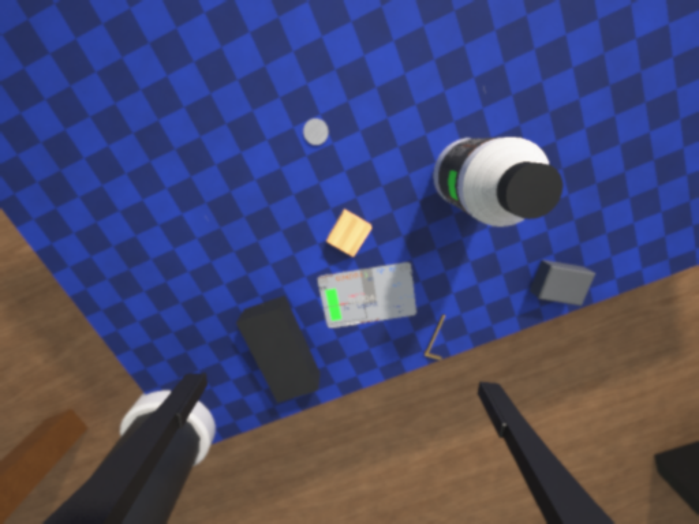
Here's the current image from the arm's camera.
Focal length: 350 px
What's the camera's distance to the block located at (x=348, y=232), in millimetres? Leave out the unit.
295
What depth would a depth sensor at the camera report for the coin located at (x=316, y=131), in millimetres? Leave out the unit.
280
Of the bottle located at (x=497, y=179) and the card located at (x=367, y=295), which lies nearer to the camera?
bottle
Quick one: the spot at (x=677, y=367) nearer the lens than the spot at (x=105, y=173)? Answer yes or no.
no
Camera-to-hex key located at (x=433, y=339) range, in millimetres? Leave out the unit.
342
Depth reading at the spot at (x=258, y=7), in millimetres? Leave out the unit.
254
How much is the distance from the card located at (x=367, y=295) to the spot at (x=258, y=7), in millimetres? Leave out the unit.
242
